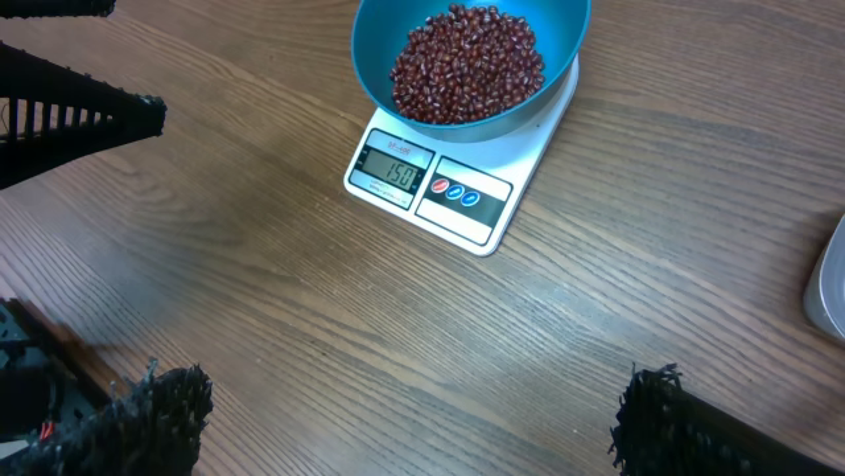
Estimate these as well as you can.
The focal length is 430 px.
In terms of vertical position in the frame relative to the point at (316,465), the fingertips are further up.
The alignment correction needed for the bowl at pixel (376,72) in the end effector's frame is 4 cm left and 5 cm up.
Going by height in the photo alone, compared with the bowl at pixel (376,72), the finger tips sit lower.
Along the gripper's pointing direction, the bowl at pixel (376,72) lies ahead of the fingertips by 29 cm.
